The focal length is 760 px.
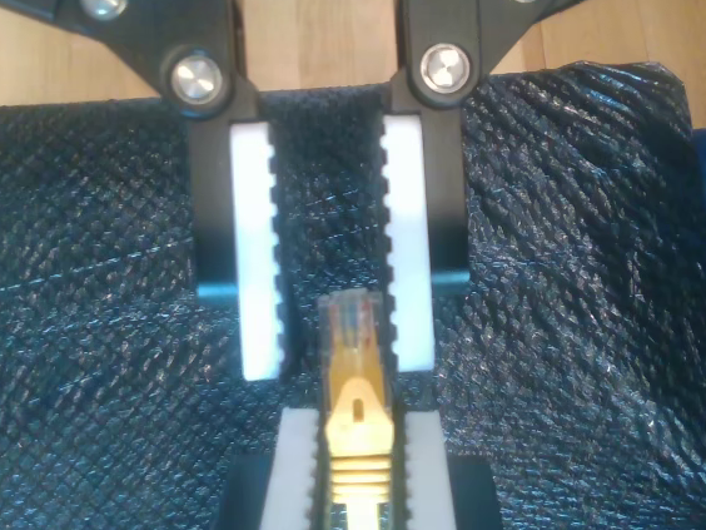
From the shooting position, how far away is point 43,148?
46.9cm

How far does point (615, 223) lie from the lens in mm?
464

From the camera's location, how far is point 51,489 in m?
0.429

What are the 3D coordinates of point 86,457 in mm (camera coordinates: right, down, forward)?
(-148, 108, 432)

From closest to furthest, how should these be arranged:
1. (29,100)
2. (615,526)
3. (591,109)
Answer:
(615,526) → (591,109) → (29,100)

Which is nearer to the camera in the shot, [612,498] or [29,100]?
[612,498]

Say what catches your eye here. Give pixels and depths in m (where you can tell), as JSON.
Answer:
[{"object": "yellow boot", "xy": [359, 422], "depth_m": 0.116}, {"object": "clear plug", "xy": [351, 326]}]

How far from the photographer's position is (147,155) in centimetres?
46.7

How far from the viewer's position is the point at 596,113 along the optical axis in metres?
0.480

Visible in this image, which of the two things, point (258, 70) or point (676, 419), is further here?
point (258, 70)

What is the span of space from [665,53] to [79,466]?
519mm

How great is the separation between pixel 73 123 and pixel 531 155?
283 mm

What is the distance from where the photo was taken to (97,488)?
16.88 inches

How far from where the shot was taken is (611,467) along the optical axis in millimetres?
433

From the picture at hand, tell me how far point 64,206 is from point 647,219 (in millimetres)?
352

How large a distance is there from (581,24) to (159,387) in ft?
1.414

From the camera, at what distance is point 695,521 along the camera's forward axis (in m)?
0.427

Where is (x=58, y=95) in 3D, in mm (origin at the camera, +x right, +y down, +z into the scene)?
(-226, -129, 592)
